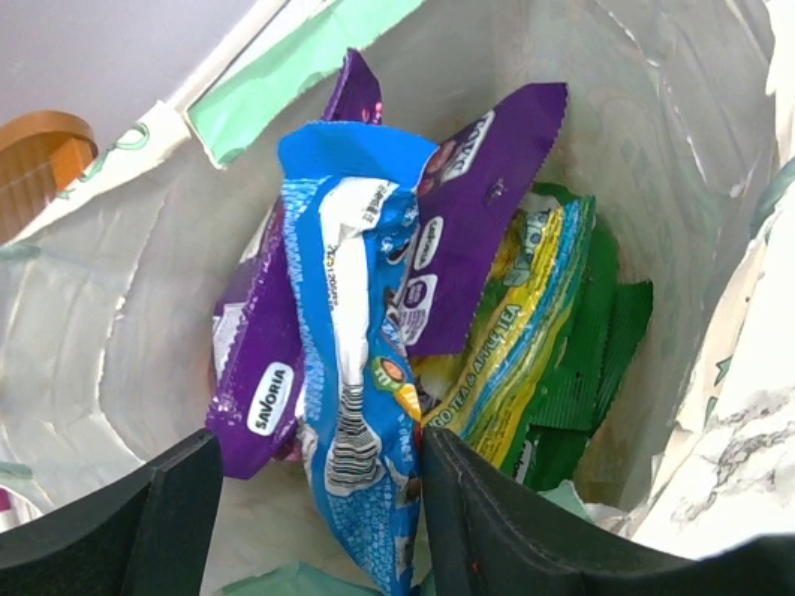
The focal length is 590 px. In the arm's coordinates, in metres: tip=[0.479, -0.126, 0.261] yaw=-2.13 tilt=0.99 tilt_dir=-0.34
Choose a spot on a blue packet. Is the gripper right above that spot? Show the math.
Blue packet: pixel (351, 345)
Spot straight below the gripper: (320, 440)
Gap right in the image ≈ 0.010 m
Gap up in the image ≈ 0.023 m
Image right, in the arm's axes = (cos(yaw), sin(yaw)) = (cos(-2.13), sin(-2.13)) = (-0.531, -0.848)
Image up, in the arm's axes = (-sin(yaw), cos(yaw)) = (0.848, -0.531)
Move = gap right × image right + gap up × image up = 0.010 × (-0.531, -0.848) + 0.023 × (0.848, -0.531) = (0.014, -0.021) m
Target = tip + move = (0.479, -0.126) + (0.014, -0.021) = (0.493, -0.147) m
Distance to move = √(0.014² + (-0.021)²) = 0.025 m
Lined up (within 0.02 m)? 0.025 ≥ 0.02, so no
